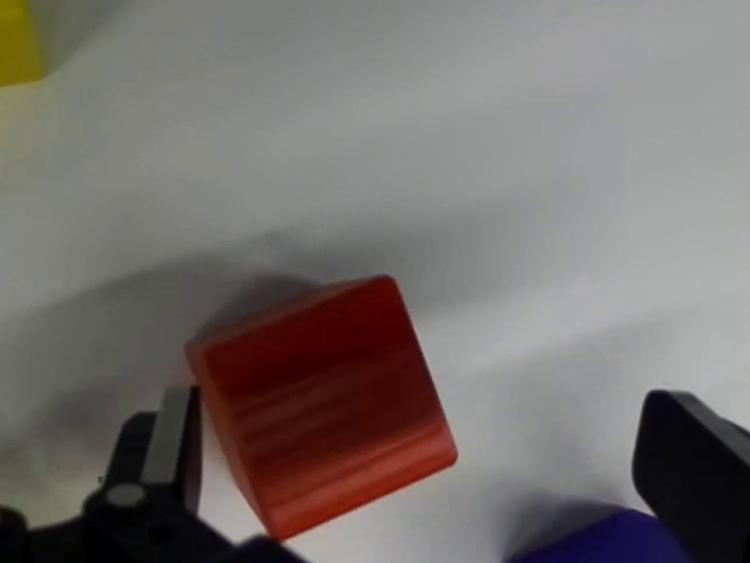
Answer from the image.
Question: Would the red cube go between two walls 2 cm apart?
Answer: No.

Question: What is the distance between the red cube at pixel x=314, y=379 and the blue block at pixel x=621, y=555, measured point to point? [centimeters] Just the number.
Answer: 11.4

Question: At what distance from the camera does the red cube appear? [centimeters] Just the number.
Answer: 19.1

